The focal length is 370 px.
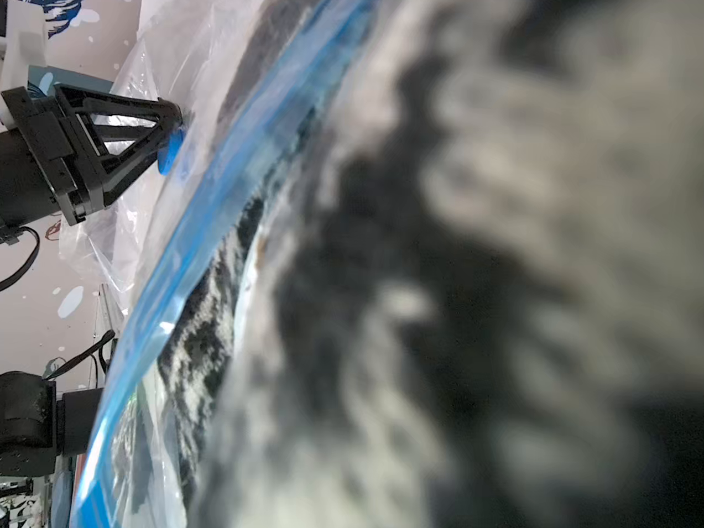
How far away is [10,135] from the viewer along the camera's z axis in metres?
0.18

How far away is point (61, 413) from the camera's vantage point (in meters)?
0.34

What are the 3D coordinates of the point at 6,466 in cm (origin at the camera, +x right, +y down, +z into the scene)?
(-29.7, 16.3, 27.8)

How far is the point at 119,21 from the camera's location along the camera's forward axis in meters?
0.48

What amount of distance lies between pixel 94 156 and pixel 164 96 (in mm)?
101

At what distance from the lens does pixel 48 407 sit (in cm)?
33.0

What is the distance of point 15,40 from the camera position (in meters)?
0.19

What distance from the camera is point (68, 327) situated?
60.2 cm

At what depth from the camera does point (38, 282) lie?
0.54m

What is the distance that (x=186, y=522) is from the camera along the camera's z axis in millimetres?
88

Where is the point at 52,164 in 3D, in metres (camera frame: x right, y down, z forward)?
(-0.161, -0.050, 0.177)

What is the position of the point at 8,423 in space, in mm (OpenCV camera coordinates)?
(-306, 134, 289)

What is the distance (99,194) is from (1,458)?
25.6 cm

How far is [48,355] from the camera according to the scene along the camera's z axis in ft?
1.96

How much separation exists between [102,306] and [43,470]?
1.035 feet
